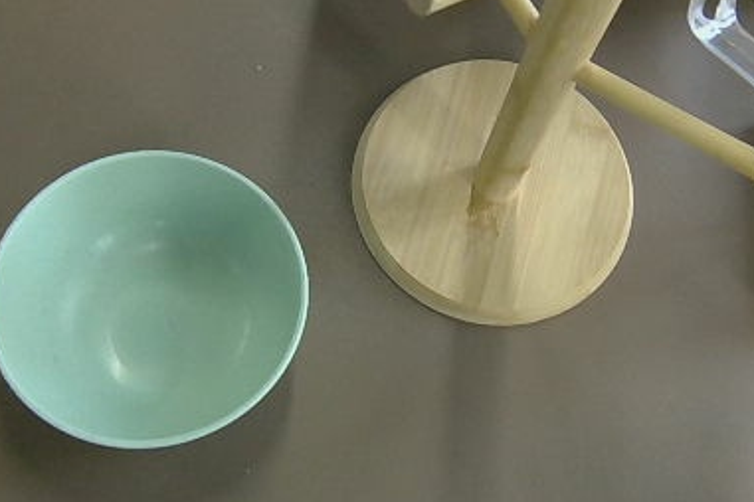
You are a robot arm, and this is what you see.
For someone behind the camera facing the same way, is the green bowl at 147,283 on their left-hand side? Yes
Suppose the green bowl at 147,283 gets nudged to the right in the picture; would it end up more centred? Yes
